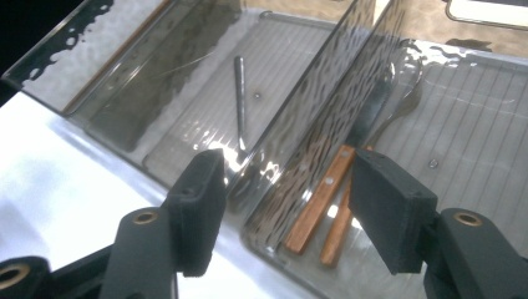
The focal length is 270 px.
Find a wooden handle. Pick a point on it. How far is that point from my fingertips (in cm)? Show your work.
Where the fingertips would meet: pixel (284, 170), depth ~ 11.2 cm
Wooden handle: pixel (310, 217), depth ~ 20.9 cm
Forward = object depth - fingertip depth = 20.9 - 11.2 = 9.7 cm
Right of the fingertips ~ 2.8 cm
Down from the fingertips ~ 4.3 cm
Distance = sqrt(forward**2 + right**2 + down**2) = sqrt(9.7**2 + 2.8**2 + 4.3**2) = 11.0 cm
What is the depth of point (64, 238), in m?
0.273
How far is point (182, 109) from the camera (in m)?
0.312
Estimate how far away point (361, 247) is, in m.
0.198
